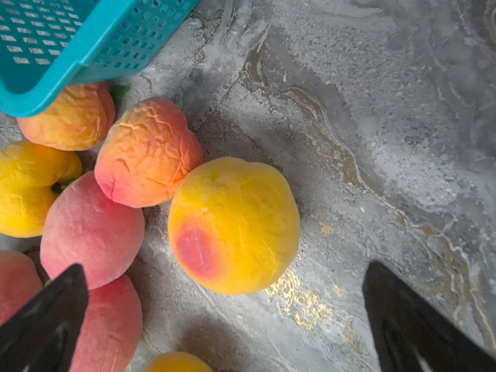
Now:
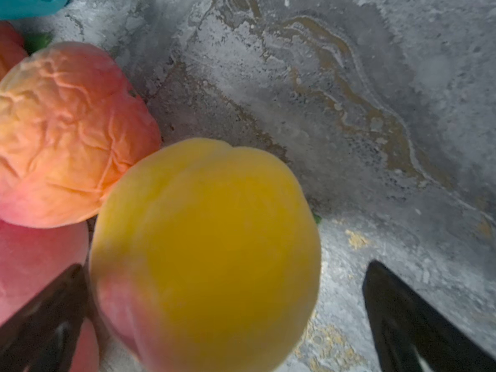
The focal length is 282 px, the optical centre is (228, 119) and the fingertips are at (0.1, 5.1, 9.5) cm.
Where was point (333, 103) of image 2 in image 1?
[311, 141]
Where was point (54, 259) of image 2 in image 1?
[130, 232]
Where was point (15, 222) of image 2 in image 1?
[119, 201]
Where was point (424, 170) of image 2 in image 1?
[365, 183]
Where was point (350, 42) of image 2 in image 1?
[321, 105]
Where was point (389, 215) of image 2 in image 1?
[345, 212]
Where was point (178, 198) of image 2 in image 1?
[224, 182]
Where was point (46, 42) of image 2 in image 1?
[125, 91]
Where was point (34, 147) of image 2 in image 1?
[142, 155]
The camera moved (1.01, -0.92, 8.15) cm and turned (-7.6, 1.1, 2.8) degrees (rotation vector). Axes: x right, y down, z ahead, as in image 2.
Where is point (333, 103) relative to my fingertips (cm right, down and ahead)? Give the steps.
Match in image 1: (311, 141)
Lens distortion: small
Without the rotation = (311, 141) rotated by (7.6, -1.1, -2.8) degrees = (305, 100)
Disparity in x = 305 - 333 = -28 px
Pixels from centre = 305 - 228 = 77 px
Depth = (focal length × move right - pixels from centre × move ahead) / disparity = (282 × 1.01 - 77 × 8.15) / (-28) = (284.82 - 627.55) / (-28) = -342.73 / (-28) = 12.2 cm
Right of the camera = (x - centre x) × depth / focal length = (333 - 228) × 12.2 / 282 = 4.5 cm
Down from the camera = (y - centre y) × depth / focal length = (103 - 119) × 12.2 / 282 = -0.7 cm
Offset = (right, down, depth) - fingertips = (4.5, -0.7, 12.2) - (0.1, 5.1, 9.5) = (4.4, -5.8, 2.7) cm
Would the fingertips close on that exact spot? no
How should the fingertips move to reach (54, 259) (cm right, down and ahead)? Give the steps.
Match in image 1: (130, 232)
Lens distortion: small
Without the rotation = (130, 232) rotated by (7.6, -1.1, -2.8) degrees = (133, 196)
Disparity in x = 133 - 54 = 79 px
Pixels from centre = 133 - 228 = -95 px
Depth = (focal length × move right - pixels from centre × move ahead) / disparity = (282 × 1.01 - (-95) × 8.15) / 79 = (284.82 - (-774.25)) / 79 = 1059.07 / 79 = 13.4 cm
Right of the camera ≈ -8.3 cm
Down from the camera ≈ 6.2 cm
Offset = (right, down, depth) - fingertips = (-8.3, 6.2, 13.4) - (0.1, 5.1, 9.5) = (-8.4, 1.1, 3.9) cm
Would the fingertips close on that exact spot? no
